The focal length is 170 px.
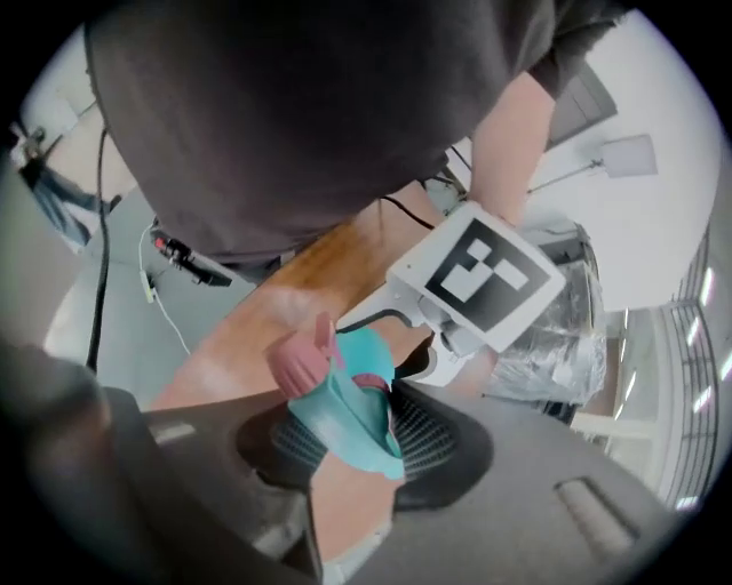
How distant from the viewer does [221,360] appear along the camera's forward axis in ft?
0.709

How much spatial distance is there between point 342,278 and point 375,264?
0.074 m

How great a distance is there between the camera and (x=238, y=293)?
1062 mm

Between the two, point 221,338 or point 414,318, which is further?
point 221,338

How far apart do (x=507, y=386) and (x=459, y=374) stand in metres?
0.696

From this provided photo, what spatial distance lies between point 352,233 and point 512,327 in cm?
30.8

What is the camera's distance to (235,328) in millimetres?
234

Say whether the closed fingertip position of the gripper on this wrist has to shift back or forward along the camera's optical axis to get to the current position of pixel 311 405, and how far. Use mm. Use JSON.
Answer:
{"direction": "back", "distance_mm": 51}

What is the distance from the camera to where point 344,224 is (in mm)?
328

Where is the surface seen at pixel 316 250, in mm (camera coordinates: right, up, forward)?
(-93, 76, 300)

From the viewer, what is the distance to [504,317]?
81 millimetres

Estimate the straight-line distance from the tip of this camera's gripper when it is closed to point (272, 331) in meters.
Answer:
0.209

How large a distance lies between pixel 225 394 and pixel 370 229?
404 mm

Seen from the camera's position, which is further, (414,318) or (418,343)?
(418,343)

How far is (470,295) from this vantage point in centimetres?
8.8

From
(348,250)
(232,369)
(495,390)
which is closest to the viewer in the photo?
(232,369)

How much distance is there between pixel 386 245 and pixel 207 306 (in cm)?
132.5

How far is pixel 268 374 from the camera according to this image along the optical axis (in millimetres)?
241

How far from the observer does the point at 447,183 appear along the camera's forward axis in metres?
1.588

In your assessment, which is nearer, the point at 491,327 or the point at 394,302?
the point at 491,327

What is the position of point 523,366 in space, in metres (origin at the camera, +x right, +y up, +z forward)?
(0.660, -0.312, 0.554)

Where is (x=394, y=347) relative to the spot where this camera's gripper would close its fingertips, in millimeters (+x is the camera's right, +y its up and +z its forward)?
(59, -56, 223)

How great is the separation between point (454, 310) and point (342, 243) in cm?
26.6

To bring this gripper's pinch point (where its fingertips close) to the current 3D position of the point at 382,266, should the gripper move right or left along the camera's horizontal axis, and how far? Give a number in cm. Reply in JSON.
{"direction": "right", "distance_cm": 3.7}

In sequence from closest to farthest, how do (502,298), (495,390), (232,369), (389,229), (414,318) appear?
1. (502,298)
2. (414,318)
3. (232,369)
4. (389,229)
5. (495,390)

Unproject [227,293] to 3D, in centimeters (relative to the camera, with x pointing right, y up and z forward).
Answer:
(-99.6, -0.2, 102.8)

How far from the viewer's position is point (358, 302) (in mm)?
315
